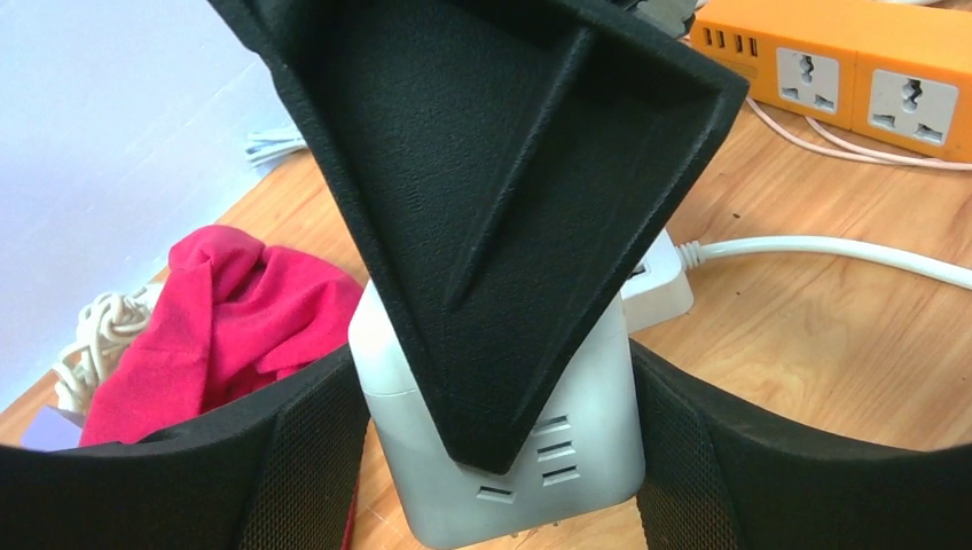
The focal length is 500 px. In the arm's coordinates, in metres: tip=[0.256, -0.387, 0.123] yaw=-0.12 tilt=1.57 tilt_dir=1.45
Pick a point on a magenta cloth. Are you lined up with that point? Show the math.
Magenta cloth: pixel (258, 303)
Where the gripper would land, going straight down: (599, 460)
Error right in the picture ≈ -0.189 m
Error up in the picture ≈ 0.105 m
Picture right, in the arm's axes = (cos(yaw), sin(yaw)) = (cos(-0.12), sin(-0.12)) = (0.993, -0.120)
Picture up, in the arm's axes = (-sin(yaw), cos(yaw)) = (0.120, 0.993)
Move = error right * picture right + error up * picture up = -0.189 * (0.993, -0.120) + 0.105 * (0.120, 0.993) = (-0.175, 0.127) m
Goal = tip + move = (0.256, -0.387) + (-0.175, 0.127) = (0.081, -0.260) m
Length of the move = sqrt((-0.175)^2 + 0.127^2) = 0.216 m
Lined up (within 0.02 m)? 0.216 >= 0.02, so no
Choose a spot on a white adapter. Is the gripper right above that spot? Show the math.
White adapter: pixel (575, 474)
Where the gripper would land, going straight down: (599, 460)
Error right in the picture ≈ 0.026 m (measured parallel to the ground, though from here the point appears left of the landing spot)
Error up in the picture ≈ -0.046 m
Picture right, in the arm's axes = (cos(yaw), sin(yaw)) = (cos(-0.12), sin(-0.12)) = (0.993, -0.120)
Picture up, in the arm's axes = (-sin(yaw), cos(yaw)) = (0.120, 0.993)
Move = error right * picture right + error up * picture up = 0.026 * (0.993, -0.120) + (-0.046) * (0.120, 0.993) = (0.020, -0.049) m
Goal = tip + move = (0.256, -0.387) + (0.020, -0.049) = (0.276, -0.436) m
Length of the move = sqrt(0.020^2 + (-0.049)^2) = 0.053 m
Lined up (within 0.02 m)? 0.053 >= 0.02, so no
